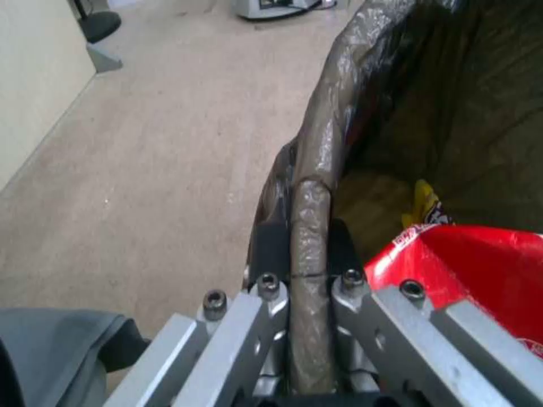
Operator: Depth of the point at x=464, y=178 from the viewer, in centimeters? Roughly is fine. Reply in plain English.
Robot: The point at x=464, y=178 lies at roughly 23 centimeters from the camera.
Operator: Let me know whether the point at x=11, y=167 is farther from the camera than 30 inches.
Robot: Yes.
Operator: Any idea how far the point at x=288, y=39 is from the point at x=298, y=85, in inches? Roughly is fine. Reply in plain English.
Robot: The direct distance between the point at x=288, y=39 and the point at x=298, y=85 works out to 13 inches.
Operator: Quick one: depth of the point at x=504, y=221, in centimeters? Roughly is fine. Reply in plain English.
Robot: The distance between the lens and the point at x=504, y=221 is 21 centimeters.
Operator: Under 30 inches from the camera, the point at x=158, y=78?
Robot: No.
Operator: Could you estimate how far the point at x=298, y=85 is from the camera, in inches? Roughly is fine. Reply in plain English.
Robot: The range from the camera to the point at x=298, y=85 is 43 inches.
